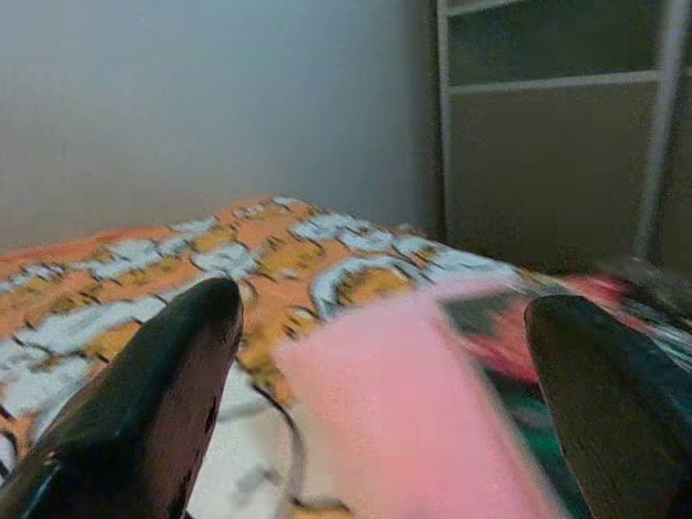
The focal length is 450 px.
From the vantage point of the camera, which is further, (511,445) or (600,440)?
(511,445)

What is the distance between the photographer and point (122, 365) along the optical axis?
0.07 meters

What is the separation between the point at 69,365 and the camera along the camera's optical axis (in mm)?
550

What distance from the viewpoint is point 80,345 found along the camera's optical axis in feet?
1.94

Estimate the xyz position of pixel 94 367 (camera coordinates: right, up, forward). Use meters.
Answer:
(-0.304, -0.131, 0.538)

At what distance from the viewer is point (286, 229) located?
896 millimetres

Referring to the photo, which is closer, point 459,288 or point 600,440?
point 600,440

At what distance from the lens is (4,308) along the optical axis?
0.73 meters

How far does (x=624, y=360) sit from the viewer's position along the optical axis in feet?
0.23

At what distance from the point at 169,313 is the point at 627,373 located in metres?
0.08

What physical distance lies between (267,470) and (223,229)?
66.1cm

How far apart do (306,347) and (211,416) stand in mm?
270

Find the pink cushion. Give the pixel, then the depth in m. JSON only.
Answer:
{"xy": [424, 416], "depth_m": 0.243}

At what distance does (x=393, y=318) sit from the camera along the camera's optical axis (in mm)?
316

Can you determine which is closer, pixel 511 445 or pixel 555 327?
pixel 555 327

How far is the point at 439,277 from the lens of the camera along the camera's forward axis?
2.055 ft

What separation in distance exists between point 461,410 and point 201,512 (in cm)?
23.0

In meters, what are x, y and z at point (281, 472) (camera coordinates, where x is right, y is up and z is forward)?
(-0.053, -0.174, 0.361)
